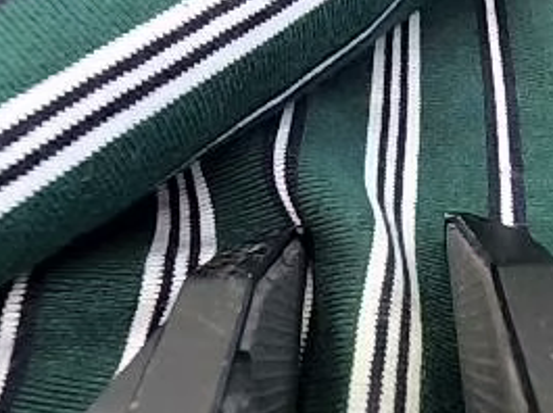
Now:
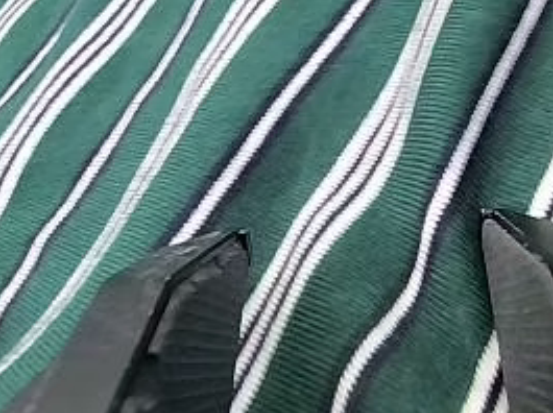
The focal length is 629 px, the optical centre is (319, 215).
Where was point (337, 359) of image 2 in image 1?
moved
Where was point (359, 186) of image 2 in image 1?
moved
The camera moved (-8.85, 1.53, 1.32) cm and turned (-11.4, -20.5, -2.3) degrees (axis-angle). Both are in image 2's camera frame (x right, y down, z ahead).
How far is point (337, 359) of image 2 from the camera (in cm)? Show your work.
Same point in image 1: it moved, so can't triangulate
Estimated depth ≈ 9.9 cm
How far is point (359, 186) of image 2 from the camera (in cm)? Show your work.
Same point in image 1: it moved, so can't triangulate
Estimated depth ≈ 11.2 cm
